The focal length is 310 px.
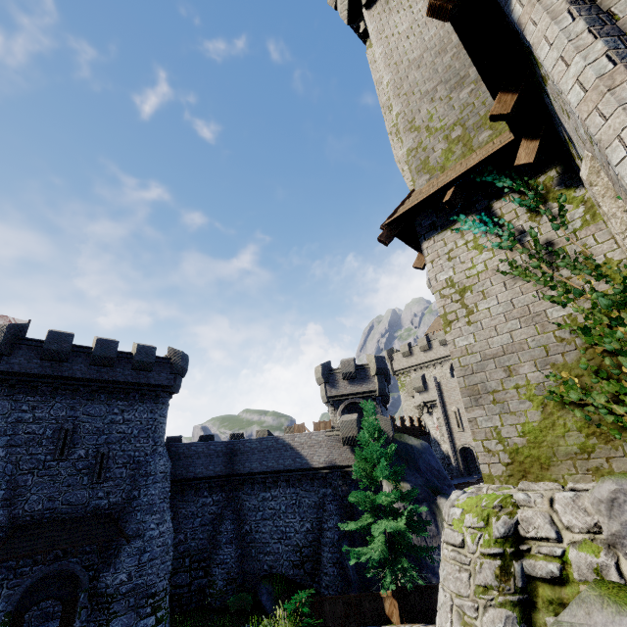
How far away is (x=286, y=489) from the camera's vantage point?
24.3 metres

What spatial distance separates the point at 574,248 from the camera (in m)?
5.12

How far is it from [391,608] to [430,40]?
22.5 meters

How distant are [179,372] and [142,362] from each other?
283 centimetres

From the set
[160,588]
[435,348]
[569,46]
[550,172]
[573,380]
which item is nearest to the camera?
[569,46]

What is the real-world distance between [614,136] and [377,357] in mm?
27772

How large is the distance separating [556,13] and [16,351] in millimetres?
25802

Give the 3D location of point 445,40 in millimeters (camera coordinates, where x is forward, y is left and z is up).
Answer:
(8312, -3494, 7234)

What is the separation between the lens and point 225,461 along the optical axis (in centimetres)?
2572

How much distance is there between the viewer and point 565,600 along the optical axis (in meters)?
3.80

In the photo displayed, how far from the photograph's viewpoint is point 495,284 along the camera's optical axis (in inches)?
233

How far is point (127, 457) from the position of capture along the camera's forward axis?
68.2ft

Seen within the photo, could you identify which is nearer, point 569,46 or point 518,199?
point 569,46

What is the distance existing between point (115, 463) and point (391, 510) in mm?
17350

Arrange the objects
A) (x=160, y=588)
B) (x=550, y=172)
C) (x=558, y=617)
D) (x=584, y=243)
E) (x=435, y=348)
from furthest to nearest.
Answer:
(x=435, y=348)
(x=160, y=588)
(x=550, y=172)
(x=584, y=243)
(x=558, y=617)

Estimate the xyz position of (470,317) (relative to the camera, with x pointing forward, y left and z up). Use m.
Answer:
(6.09, -3.06, -0.09)

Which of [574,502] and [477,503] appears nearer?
[574,502]

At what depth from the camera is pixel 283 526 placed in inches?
920

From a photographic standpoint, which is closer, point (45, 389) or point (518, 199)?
point (518, 199)

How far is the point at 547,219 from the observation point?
18.1ft

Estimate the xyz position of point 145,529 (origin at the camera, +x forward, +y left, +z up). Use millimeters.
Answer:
(19375, 10384, -13351)

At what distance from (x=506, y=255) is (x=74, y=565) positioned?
25240 millimetres

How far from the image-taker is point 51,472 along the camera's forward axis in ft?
59.3
